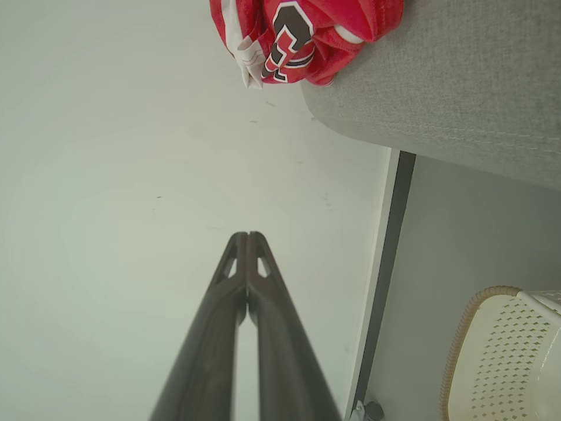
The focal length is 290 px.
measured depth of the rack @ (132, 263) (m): Not in frame.
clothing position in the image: (305, 34)
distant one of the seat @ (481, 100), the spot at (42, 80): spot at (42, 80)
